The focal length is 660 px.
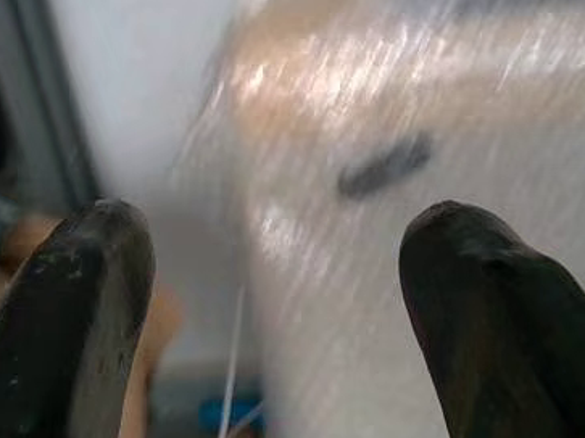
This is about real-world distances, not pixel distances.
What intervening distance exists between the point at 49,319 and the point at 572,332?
0.053 m

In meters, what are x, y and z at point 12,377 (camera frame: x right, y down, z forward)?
(-0.026, 0.015, 0.060)

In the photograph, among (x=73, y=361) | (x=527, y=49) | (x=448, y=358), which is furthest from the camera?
(x=527, y=49)

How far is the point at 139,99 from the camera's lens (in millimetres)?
901

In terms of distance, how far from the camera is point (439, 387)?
0.318ft

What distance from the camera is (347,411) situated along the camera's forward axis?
41.7 centimetres

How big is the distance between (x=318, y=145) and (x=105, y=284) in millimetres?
282

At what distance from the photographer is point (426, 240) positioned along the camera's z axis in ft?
0.327

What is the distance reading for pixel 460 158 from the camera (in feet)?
1.128

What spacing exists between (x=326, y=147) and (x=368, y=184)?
1.18 inches

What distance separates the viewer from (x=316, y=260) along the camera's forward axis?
14.72 inches

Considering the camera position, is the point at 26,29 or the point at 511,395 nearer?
the point at 511,395

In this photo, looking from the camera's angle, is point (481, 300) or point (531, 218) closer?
point (481, 300)

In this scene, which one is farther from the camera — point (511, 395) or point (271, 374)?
point (271, 374)

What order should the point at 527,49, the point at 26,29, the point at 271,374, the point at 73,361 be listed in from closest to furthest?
the point at 73,361, the point at 527,49, the point at 271,374, the point at 26,29

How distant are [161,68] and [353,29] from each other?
59.6cm

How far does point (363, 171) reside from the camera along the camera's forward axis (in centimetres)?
35.1

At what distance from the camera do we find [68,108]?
0.883m

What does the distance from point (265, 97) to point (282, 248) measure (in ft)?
0.285

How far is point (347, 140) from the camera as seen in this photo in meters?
0.346

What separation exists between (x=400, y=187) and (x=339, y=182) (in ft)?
0.105

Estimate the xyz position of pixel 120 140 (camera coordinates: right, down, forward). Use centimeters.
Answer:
(-24.8, -11.4, 93.0)

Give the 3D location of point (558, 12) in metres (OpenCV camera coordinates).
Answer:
(0.127, -0.100, 0.322)
